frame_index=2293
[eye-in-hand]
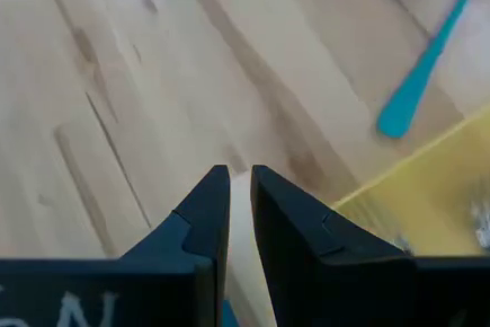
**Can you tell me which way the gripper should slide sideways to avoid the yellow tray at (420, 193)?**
left

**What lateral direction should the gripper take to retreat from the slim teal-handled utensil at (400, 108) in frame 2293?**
left

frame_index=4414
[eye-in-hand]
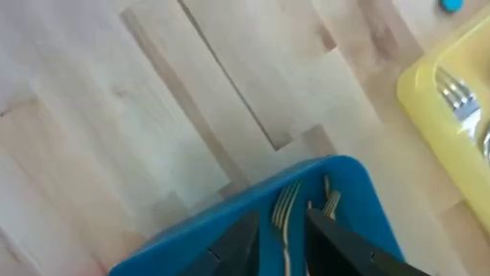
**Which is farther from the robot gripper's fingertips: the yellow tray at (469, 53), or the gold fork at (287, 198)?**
the yellow tray

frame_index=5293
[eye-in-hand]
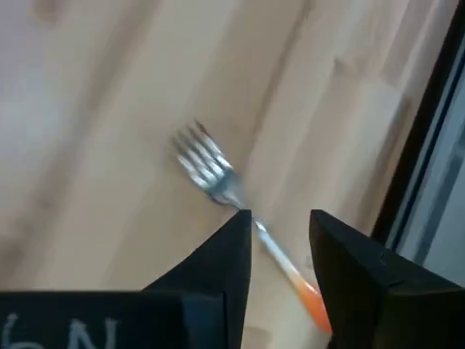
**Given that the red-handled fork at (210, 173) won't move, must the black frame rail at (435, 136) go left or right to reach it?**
left

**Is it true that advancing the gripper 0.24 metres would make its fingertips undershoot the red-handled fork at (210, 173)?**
no

